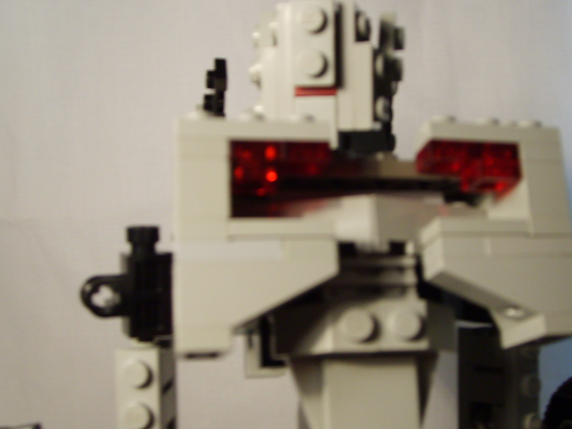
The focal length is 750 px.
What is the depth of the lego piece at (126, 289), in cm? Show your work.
Edge pixels: (140, 226), (140, 341)
Physical span ≈ 2.2 cm
Span in pixels = 341 − 226 = 115 px
Distance from the camera = focal length × physical span / span in pixels = 750 × 2.2 / 115 = 14.3 cm
